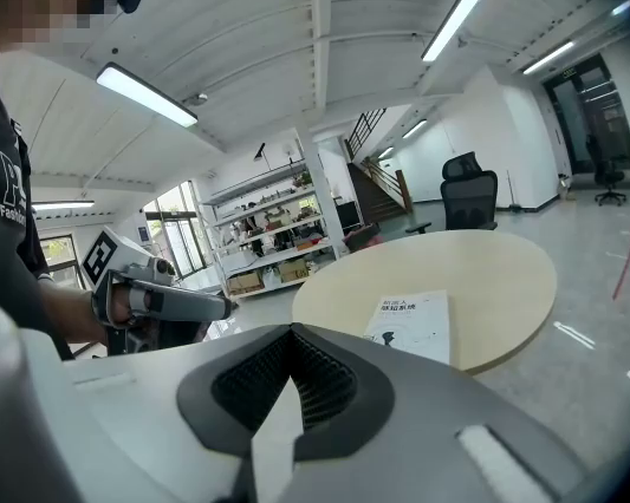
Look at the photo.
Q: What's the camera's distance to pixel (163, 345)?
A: 0.16 m.
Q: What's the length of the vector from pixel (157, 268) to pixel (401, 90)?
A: 4.32 m.
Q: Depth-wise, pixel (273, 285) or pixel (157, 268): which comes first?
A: Pixel (157, 268).
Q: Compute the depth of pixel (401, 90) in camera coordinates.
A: 2.53 m.
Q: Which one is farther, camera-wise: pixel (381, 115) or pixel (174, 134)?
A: Pixel (381, 115).
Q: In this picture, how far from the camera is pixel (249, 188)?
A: 2.68 m.
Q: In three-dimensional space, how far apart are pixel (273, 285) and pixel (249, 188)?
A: 1.62 m.
